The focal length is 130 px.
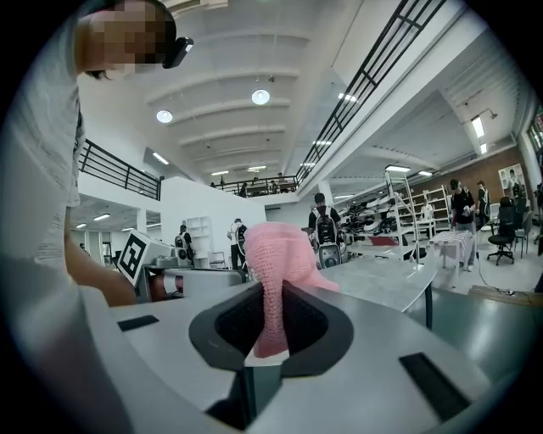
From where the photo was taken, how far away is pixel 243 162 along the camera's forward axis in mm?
6685

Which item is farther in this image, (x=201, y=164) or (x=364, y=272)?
(x=201, y=164)

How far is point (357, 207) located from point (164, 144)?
7.18 metres

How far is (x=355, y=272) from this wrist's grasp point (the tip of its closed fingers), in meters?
0.93

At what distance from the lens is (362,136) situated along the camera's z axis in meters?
1.81

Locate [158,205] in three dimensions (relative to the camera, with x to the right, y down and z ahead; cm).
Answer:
(-417.4, -43.6, 366.6)

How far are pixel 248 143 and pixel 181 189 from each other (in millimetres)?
3805

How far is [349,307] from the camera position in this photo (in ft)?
0.17

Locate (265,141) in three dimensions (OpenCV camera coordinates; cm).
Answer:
(-40.5, -379.8, 584.7)

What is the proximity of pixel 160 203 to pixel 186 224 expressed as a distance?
139.0cm

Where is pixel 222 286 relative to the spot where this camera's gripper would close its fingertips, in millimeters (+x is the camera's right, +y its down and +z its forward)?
(-50, 23, 19)

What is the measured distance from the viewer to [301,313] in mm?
69

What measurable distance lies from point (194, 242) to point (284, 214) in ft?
13.25

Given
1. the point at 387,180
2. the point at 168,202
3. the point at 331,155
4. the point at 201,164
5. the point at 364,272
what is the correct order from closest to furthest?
the point at 364,272 < the point at 387,180 < the point at 331,155 < the point at 168,202 < the point at 201,164

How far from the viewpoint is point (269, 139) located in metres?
5.74

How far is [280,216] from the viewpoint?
6.11 meters

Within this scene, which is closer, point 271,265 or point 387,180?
point 271,265

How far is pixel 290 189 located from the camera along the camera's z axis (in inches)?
239.07

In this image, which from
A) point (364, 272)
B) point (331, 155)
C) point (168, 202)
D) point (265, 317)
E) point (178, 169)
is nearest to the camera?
point (265, 317)

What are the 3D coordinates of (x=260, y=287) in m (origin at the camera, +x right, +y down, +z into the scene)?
(-0.011, 0.054, 0.091)

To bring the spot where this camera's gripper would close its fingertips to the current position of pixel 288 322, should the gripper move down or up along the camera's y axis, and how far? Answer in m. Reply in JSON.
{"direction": "down", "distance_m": 0.029}

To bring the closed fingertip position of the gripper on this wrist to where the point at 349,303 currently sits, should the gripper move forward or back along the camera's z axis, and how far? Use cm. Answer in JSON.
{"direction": "back", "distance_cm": 5.1}

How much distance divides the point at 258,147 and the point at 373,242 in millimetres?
6352

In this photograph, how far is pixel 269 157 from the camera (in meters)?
6.70

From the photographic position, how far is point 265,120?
4.78 m

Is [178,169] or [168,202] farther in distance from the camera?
[178,169]

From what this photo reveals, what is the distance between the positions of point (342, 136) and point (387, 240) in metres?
2.53
